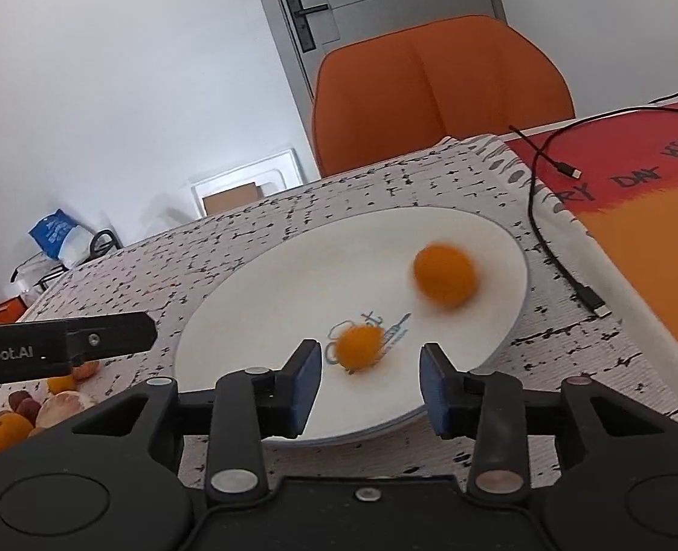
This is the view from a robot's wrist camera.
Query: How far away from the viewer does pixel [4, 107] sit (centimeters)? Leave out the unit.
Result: 162.6
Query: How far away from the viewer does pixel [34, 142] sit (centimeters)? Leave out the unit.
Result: 172.0
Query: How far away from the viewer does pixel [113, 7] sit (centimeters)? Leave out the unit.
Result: 145.2
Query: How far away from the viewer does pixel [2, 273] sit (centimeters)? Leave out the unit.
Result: 205.1
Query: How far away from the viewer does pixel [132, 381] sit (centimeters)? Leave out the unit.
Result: 31.0
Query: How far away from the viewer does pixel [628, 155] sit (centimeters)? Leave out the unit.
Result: 37.5
